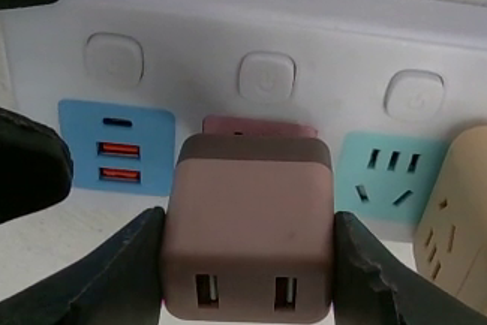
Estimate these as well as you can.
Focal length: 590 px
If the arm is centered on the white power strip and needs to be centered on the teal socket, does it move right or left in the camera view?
right
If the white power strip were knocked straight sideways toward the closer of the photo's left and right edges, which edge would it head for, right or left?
right
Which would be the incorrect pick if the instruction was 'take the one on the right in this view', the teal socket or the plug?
the plug
